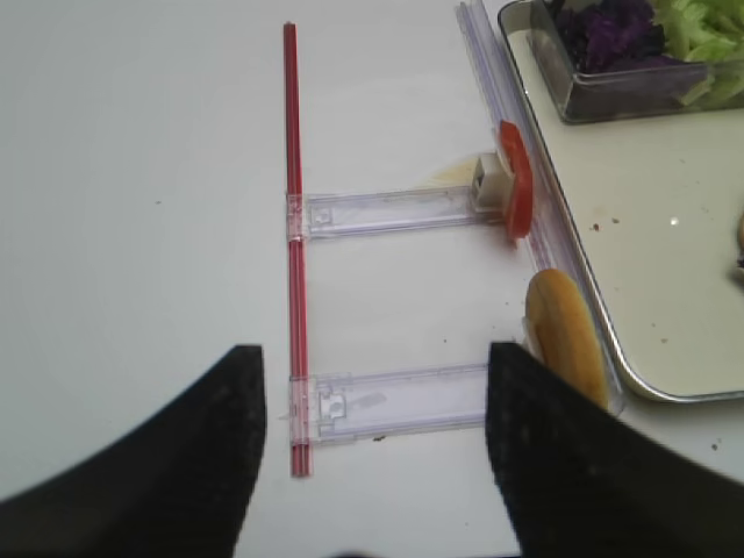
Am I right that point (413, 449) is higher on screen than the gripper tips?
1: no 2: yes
1
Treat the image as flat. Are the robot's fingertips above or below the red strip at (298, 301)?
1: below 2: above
1
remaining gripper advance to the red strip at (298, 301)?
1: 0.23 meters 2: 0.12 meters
1
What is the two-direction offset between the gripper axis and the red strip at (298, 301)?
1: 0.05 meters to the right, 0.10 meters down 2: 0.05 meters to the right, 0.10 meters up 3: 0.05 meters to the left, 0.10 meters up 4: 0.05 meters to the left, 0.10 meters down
4
